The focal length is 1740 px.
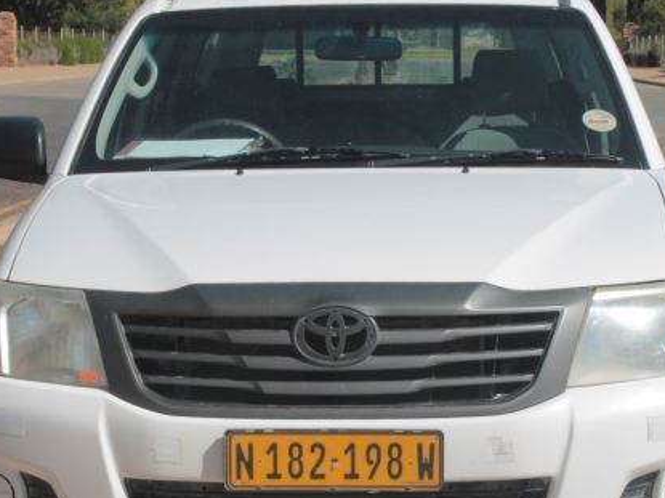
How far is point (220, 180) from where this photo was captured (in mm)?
4819

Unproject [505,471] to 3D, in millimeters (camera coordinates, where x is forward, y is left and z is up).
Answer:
(3770, -377, -485)

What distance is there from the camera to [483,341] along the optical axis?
384 centimetres

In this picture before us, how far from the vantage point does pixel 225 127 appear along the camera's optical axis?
212 inches

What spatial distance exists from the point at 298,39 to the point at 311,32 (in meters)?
0.05

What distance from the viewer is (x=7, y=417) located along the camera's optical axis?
394 cm

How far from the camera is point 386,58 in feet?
18.7

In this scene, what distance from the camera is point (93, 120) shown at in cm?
529

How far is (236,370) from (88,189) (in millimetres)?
1114

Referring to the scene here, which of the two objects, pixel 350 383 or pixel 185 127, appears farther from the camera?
pixel 185 127

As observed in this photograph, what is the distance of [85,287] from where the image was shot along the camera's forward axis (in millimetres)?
4005

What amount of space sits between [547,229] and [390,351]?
1.87 ft

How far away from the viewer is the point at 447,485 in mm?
3799

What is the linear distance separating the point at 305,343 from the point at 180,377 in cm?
30

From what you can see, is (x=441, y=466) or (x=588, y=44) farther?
(x=588, y=44)

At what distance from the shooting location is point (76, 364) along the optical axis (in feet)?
13.0

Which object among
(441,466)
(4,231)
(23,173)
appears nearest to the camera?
(441,466)

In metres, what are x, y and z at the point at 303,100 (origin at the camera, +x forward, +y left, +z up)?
(5.54, 0.09, 0.47)

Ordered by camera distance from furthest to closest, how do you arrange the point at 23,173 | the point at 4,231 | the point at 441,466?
the point at 4,231 → the point at 23,173 → the point at 441,466

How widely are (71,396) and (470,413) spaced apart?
89 cm

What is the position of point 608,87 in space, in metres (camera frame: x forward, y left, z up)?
(5.39, -0.85, 0.50)

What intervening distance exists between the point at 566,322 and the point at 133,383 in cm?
97

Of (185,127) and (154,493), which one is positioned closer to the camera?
(154,493)
